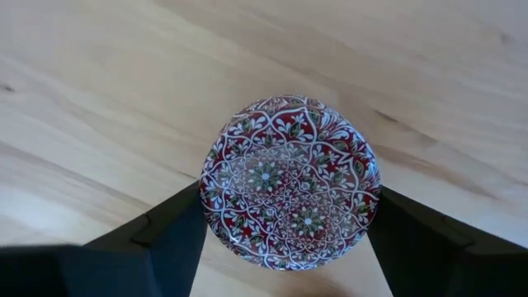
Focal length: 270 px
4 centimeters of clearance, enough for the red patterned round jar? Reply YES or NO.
NO
